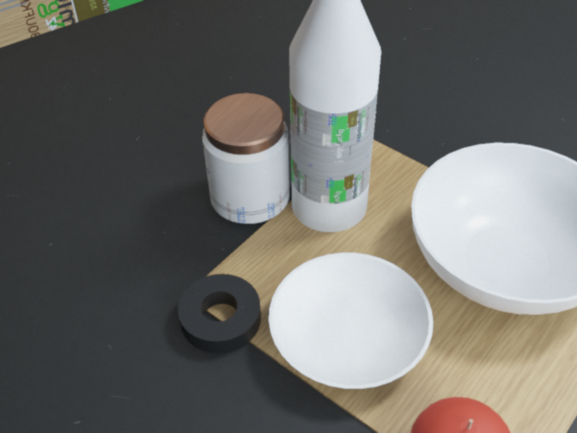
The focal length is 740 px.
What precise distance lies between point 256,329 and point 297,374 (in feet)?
0.179

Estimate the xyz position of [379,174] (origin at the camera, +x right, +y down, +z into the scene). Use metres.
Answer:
(0.096, -0.044, 0.782)

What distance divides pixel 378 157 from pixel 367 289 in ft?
0.610

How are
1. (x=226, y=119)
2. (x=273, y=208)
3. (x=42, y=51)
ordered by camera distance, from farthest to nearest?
(x=42, y=51)
(x=273, y=208)
(x=226, y=119)

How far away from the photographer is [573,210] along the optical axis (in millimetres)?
708

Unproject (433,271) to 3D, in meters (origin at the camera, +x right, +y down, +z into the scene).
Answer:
(0.135, 0.051, 0.695)

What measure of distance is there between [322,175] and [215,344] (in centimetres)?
17.8

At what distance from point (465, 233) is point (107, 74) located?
478 mm

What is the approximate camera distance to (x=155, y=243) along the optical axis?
0.726 meters

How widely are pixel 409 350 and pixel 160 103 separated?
1.416ft

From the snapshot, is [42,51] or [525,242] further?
[42,51]

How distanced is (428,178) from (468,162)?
2.16 inches

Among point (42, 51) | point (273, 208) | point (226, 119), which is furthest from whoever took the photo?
point (42, 51)

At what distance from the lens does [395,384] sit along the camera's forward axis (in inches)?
24.22

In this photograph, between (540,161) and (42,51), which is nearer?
(540,161)

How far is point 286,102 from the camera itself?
0.869 metres

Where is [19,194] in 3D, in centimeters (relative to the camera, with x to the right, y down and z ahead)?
(-28.0, -2.3, 77.4)

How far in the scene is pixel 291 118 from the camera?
2.163 ft

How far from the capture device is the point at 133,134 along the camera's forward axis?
836mm

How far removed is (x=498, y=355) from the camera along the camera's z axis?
63.2 centimetres

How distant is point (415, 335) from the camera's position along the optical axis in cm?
62.7

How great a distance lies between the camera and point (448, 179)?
721mm
